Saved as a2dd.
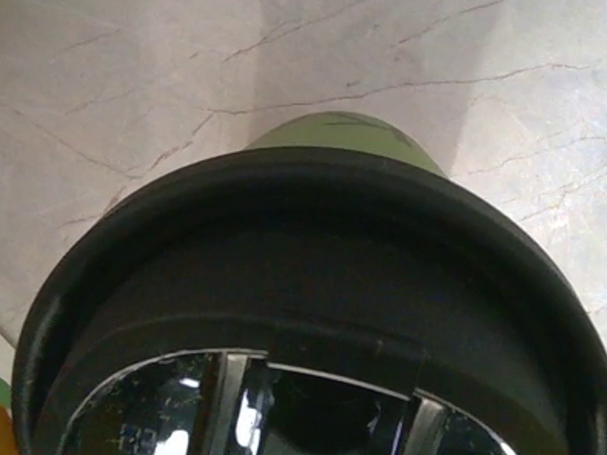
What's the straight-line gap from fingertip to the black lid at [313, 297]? approx 1.4 inches
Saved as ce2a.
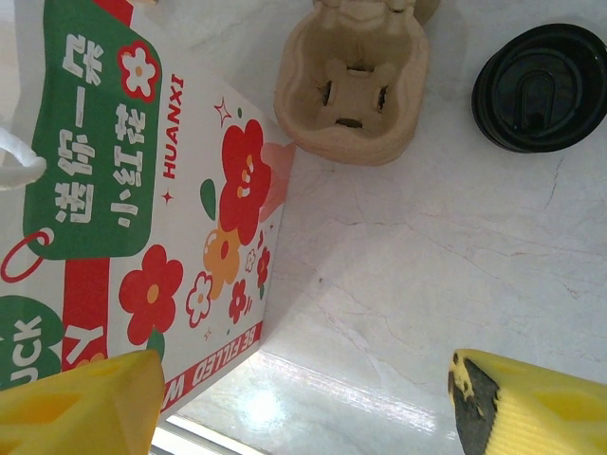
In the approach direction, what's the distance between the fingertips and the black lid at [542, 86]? 9.5 inches ahead.
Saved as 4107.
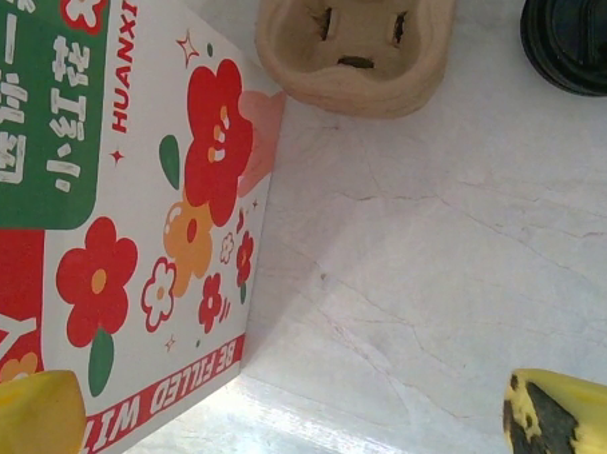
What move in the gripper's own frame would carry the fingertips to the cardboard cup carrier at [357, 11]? Move 1.7 inches right, 1.3 inches up and 10.9 inches forward.
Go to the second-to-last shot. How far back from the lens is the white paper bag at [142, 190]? About 6.6 inches from the camera.
